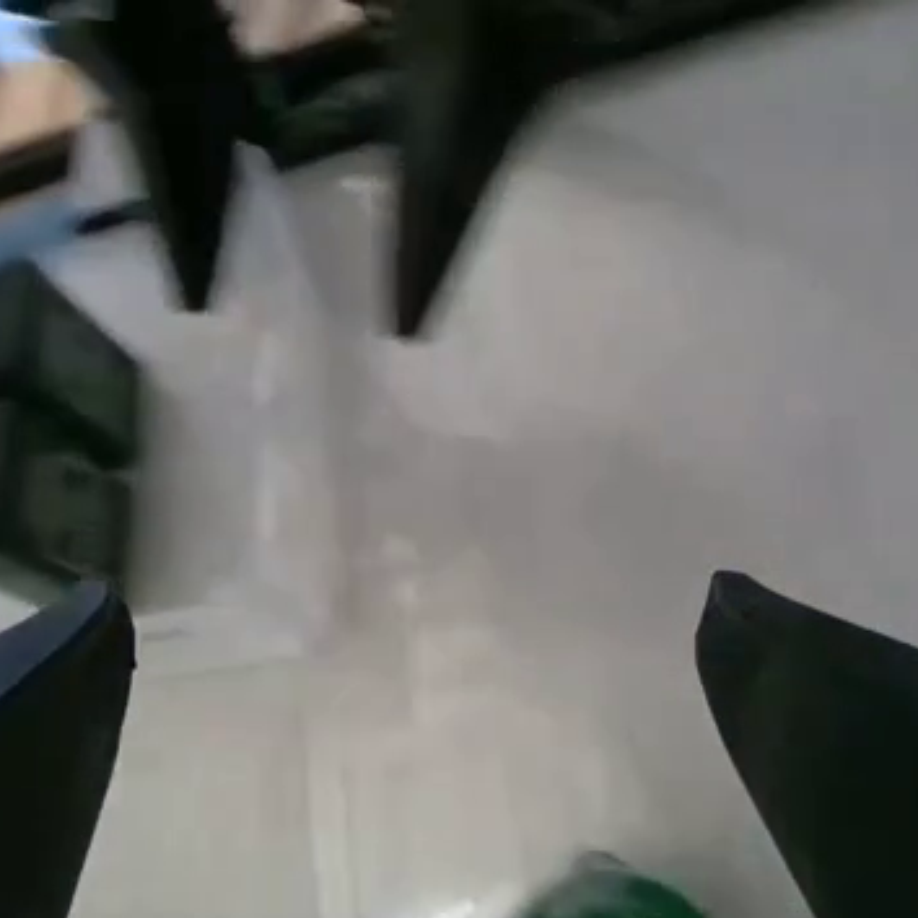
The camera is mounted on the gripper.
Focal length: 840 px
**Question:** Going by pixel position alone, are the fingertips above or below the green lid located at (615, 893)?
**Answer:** above

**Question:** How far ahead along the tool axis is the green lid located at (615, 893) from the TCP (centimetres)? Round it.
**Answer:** 7

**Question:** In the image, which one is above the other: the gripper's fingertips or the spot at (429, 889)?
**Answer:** the gripper's fingertips

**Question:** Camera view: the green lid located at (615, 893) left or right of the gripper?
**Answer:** right

